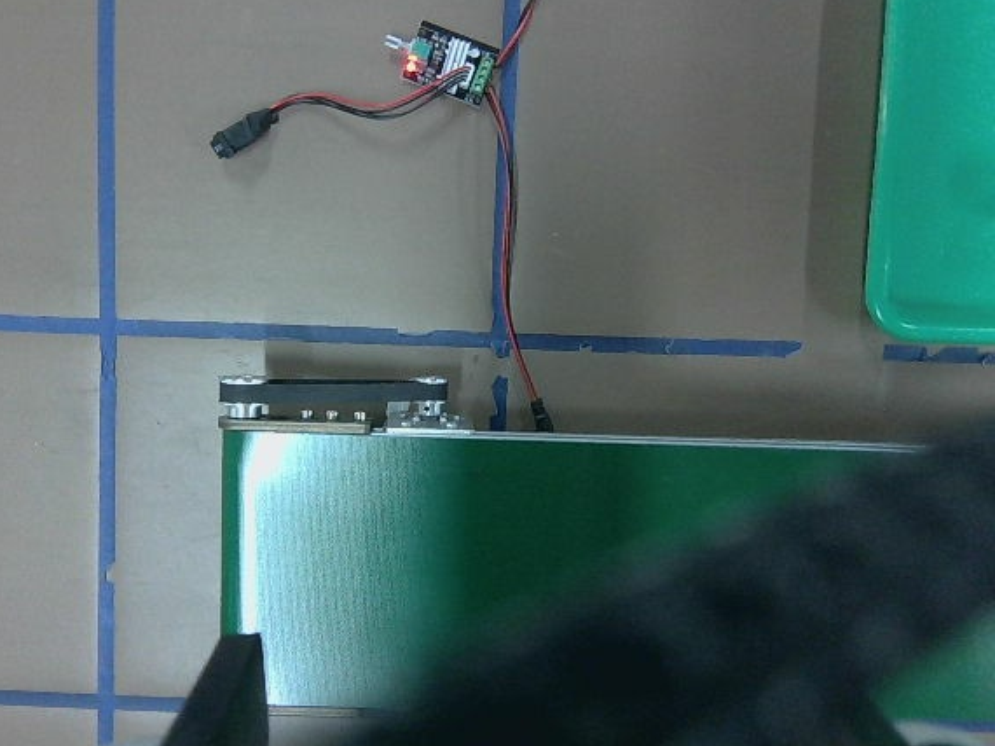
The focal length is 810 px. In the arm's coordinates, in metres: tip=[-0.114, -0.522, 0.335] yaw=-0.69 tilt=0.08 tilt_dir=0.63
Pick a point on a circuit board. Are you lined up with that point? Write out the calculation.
Circuit board: at (439, 49)
Spot straight below the gripper: (459, 447)
Offset right in the picture ≈ -0.006 m
Offset up in the picture ≈ 0.227 m
Picture right, in the arm's axes = (cos(yaw), sin(yaw)) = (cos(-0.69), sin(-0.69)) = (0.771, -0.637)
Picture up, in the arm's axes = (-sin(yaw), cos(yaw)) = (0.637, 0.771)
Move = offset right * picture right + offset up * picture up = -0.006 * (0.771, -0.637) + 0.227 * (0.637, 0.771) = (0.140, 0.179) m
Target = tip + move = (-0.114, -0.522) + (0.140, 0.179) = (0.026, -0.343) m
Distance to move = sqrt(0.140^2 + 0.179^2) = 0.227 m
Lined up (within 0.02 m)? 0.227 >= 0.02, so no
